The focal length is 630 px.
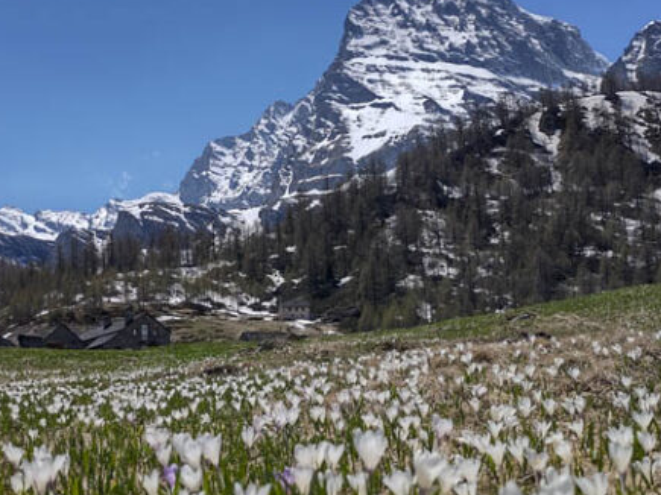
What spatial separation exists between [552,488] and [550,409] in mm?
3338

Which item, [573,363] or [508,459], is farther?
[573,363]

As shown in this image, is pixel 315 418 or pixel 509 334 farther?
pixel 509 334

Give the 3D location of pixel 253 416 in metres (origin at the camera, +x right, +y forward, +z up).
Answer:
(-0.84, 6.58, -1.84)

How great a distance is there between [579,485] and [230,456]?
8.95 ft

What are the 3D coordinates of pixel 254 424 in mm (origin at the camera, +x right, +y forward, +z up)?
(-680, 5435, -1592)

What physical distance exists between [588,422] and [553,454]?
1.03 meters

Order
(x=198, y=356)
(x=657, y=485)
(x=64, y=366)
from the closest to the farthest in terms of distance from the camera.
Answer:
(x=657, y=485) < (x=64, y=366) < (x=198, y=356)

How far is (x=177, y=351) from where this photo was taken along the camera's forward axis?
37196mm

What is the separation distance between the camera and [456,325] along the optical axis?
2407 centimetres

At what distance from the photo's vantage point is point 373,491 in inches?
122

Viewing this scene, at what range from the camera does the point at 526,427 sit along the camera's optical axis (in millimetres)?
5593

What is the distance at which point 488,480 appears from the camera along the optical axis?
4.15 m

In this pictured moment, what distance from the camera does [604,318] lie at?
747 inches

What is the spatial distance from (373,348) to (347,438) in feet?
41.4

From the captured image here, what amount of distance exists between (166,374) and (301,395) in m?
8.53

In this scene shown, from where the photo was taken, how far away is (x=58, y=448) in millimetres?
4904

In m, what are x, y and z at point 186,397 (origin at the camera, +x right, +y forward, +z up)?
(-2.22, 9.29, -2.32)

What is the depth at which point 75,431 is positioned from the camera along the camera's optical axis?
20.5 feet

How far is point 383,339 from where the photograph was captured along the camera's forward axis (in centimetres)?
1974

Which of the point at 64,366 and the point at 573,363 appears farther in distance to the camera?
the point at 64,366

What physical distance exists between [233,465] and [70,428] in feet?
8.58

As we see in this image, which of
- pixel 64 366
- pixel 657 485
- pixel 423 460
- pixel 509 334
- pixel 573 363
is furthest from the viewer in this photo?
pixel 64 366
